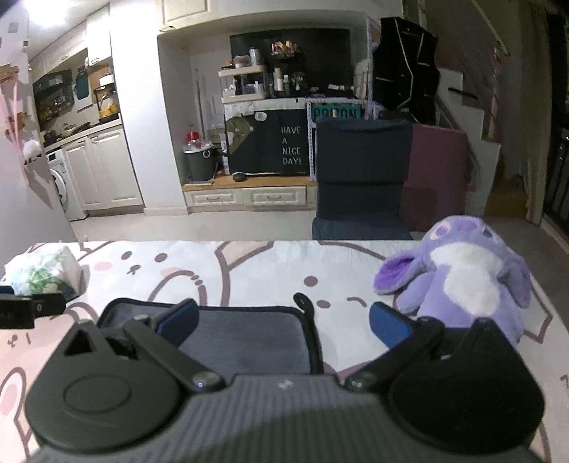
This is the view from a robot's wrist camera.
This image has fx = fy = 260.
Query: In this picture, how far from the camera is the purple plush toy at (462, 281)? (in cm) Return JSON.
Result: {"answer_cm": 25.1}
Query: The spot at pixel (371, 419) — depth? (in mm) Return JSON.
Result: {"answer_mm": 42}
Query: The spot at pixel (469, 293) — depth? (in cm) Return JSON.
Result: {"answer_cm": 23.6}
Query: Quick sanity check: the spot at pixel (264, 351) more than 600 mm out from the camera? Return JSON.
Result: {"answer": false}
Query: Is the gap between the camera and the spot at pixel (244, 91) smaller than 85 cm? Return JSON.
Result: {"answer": false}
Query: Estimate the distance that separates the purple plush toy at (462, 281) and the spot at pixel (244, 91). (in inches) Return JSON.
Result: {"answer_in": 74.0}
